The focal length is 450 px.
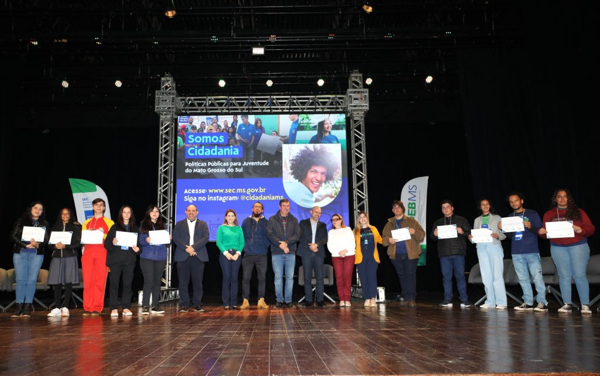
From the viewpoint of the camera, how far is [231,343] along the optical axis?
2.95m

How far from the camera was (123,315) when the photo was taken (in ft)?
16.7

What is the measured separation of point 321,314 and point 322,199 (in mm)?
2930

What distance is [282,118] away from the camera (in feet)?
26.0

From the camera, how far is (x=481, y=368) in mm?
2111

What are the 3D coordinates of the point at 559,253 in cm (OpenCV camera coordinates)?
(280, 71, 490)

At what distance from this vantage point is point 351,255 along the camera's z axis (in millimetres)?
5953

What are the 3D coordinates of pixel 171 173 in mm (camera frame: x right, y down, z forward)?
(-2213, -257, 7801)

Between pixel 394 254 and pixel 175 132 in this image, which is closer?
pixel 394 254

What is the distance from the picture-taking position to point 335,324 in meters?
3.97

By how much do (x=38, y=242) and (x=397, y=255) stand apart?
4.47 metres

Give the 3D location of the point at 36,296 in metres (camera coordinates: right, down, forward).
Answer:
(-5.15, 2.11, 8.87)

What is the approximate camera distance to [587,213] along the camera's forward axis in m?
6.29

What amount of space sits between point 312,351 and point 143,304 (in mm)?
3313

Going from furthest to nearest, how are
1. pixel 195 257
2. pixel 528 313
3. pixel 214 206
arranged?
pixel 214 206 → pixel 195 257 → pixel 528 313

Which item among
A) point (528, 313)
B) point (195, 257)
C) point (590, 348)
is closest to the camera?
point (590, 348)

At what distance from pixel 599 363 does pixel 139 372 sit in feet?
7.26

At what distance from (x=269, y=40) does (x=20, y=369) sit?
6230mm

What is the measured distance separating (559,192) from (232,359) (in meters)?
4.20

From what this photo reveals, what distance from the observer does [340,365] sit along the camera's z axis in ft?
7.34

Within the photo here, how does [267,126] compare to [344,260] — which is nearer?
[344,260]

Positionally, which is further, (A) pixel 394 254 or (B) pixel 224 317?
(A) pixel 394 254

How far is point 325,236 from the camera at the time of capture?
6148 millimetres
